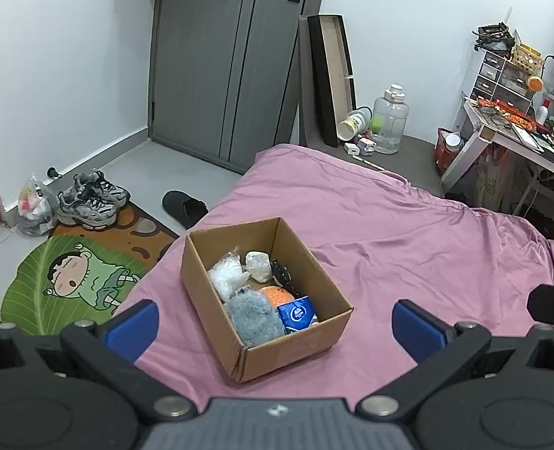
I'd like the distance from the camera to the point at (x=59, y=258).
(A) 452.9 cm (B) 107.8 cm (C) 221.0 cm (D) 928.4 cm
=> (B)
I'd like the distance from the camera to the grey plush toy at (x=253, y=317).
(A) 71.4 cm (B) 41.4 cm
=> (B)
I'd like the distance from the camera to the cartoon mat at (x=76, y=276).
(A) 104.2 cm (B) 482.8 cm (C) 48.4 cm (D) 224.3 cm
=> (A)
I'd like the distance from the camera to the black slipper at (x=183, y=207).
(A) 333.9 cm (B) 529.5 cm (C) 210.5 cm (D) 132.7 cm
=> (D)
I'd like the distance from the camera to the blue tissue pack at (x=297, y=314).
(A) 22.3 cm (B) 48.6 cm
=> (B)
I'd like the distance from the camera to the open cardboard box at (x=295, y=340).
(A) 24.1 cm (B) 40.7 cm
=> (B)
